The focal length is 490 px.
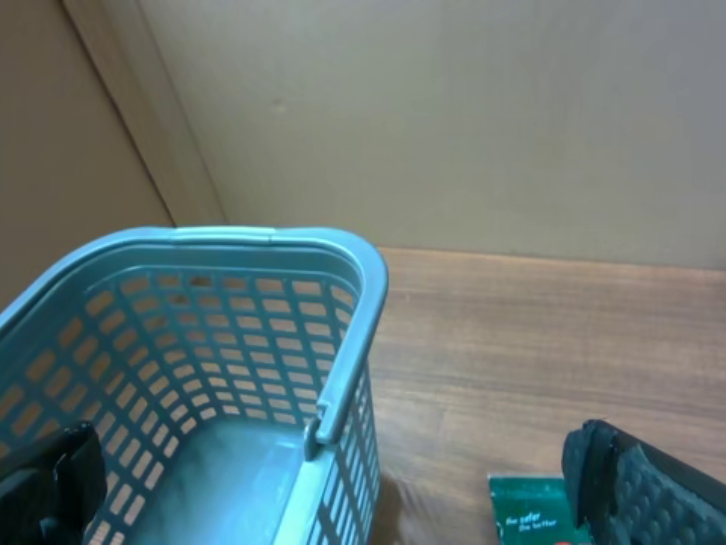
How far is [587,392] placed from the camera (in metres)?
0.55

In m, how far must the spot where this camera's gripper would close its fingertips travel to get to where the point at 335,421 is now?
0.15

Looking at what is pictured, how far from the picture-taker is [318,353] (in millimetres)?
437

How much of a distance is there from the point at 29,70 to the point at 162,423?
437 mm

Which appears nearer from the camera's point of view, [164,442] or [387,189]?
[164,442]

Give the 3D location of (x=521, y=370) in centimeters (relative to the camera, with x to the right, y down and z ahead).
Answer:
(18.6, 11.5, 58.6)

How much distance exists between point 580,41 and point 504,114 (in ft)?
0.36

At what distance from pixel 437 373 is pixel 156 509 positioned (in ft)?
1.13

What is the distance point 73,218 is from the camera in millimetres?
616

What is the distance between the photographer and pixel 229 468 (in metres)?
0.52

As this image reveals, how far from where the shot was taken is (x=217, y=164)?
0.84 meters

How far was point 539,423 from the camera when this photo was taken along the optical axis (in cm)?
53.1

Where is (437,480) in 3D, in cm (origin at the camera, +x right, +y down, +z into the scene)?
(7.6, 21.2, 50.3)

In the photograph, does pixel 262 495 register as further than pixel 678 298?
No

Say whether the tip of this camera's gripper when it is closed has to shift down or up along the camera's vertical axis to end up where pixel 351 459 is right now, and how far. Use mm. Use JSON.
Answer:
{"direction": "down", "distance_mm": 77}

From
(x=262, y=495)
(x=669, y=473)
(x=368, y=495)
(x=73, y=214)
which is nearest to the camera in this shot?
(x=669, y=473)

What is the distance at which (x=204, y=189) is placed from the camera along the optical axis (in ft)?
2.83

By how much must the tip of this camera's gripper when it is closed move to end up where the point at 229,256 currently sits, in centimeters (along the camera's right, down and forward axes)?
(-10.3, -4.7, 29.8)

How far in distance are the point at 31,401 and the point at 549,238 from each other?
0.64 meters

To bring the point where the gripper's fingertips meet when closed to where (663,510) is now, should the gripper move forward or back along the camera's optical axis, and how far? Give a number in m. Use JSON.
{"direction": "back", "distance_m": 0.022}

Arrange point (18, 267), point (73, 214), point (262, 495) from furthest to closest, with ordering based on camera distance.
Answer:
1. point (73, 214)
2. point (18, 267)
3. point (262, 495)

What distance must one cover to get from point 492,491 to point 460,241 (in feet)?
1.28

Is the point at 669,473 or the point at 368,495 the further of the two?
the point at 368,495

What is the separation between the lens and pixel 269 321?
43.3 cm

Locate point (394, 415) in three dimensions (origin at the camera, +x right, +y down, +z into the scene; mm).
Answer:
(36, 166, 573)

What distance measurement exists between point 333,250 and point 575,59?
38.0cm

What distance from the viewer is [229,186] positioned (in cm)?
86.8
